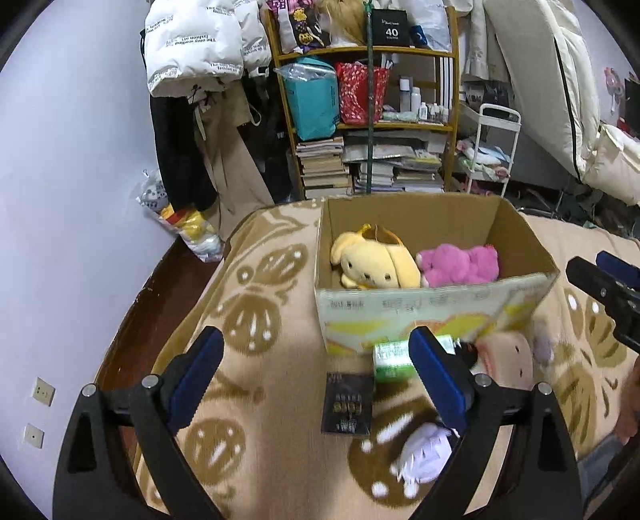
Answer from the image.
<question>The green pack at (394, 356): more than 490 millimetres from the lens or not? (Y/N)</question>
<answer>N</answer>
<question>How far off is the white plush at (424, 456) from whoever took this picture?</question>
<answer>131 millimetres</answer>
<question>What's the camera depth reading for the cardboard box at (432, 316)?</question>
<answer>193 millimetres</answer>
